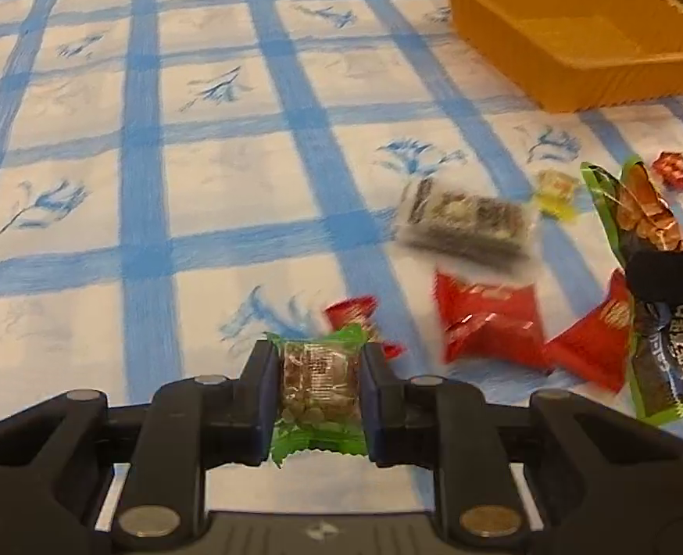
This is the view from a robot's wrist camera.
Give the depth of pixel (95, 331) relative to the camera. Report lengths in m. 0.282
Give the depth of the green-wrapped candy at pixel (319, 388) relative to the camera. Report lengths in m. 0.137
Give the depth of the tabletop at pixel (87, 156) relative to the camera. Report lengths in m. 0.368
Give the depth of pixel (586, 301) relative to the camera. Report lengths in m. 0.322
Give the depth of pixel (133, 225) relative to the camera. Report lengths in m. 0.332
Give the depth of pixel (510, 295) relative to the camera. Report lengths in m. 0.284
